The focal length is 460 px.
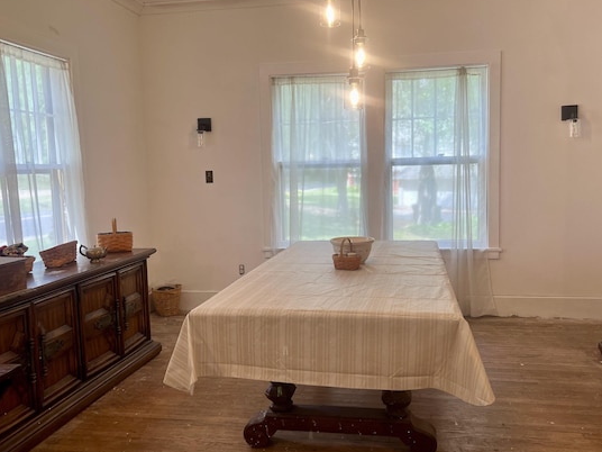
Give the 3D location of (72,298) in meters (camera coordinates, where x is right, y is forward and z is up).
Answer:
(-1.25, 2.62, -0.40)

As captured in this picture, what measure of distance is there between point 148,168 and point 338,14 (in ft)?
7.32

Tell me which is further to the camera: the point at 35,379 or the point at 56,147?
the point at 56,147

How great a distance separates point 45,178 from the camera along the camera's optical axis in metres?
3.23

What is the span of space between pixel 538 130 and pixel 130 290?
11.1 feet

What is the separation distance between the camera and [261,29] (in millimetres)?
4120

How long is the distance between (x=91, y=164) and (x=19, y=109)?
0.75 meters

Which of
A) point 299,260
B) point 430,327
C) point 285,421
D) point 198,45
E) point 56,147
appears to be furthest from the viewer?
point 198,45

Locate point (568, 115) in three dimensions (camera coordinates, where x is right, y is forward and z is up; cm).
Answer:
(218, 366, 90)

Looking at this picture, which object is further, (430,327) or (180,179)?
(180,179)

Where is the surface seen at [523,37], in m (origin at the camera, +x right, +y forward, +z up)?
(1.83, 3.71, 1.54)

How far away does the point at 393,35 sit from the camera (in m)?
3.89

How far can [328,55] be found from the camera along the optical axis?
13.1ft

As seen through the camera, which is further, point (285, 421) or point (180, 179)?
point (180, 179)

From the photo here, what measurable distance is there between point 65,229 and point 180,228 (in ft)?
3.93

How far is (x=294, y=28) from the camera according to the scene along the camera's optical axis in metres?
4.06

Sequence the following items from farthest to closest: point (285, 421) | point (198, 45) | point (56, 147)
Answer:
point (198, 45) > point (56, 147) > point (285, 421)

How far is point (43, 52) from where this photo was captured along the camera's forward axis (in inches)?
125

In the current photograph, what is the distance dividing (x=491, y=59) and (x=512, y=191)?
1.12 meters

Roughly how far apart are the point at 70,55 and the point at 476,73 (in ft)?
10.4

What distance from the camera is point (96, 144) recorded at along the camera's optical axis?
372 cm

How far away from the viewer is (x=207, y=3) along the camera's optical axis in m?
4.16

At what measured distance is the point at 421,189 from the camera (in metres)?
4.00
